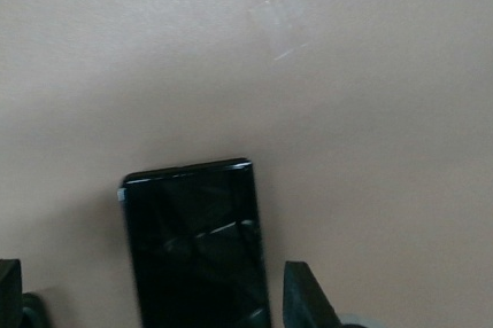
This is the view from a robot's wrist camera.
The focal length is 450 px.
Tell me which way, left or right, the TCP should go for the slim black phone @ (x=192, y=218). right
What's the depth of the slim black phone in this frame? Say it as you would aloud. twenty-three centimetres
